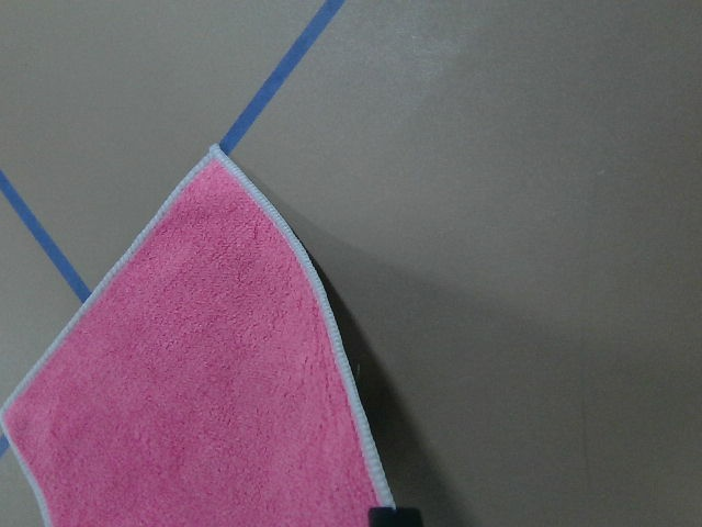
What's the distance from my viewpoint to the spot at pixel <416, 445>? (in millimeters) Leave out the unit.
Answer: 241
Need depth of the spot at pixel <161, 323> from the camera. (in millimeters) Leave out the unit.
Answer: 298
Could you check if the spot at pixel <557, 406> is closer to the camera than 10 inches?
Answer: Yes.
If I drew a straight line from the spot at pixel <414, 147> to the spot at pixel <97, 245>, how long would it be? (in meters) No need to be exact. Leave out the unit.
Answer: 0.22
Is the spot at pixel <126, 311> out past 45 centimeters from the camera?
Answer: No.
